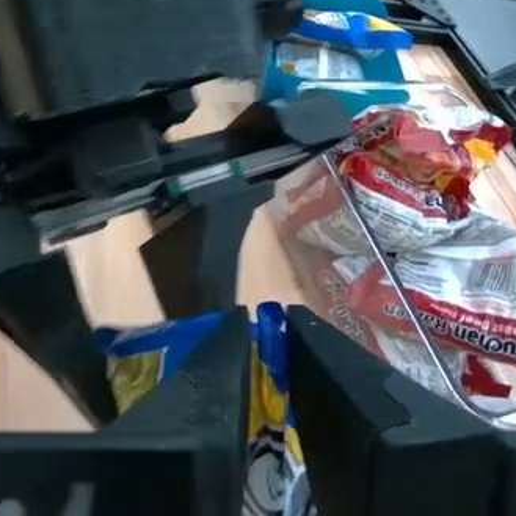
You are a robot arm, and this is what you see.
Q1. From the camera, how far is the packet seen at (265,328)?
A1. about 9.9 cm

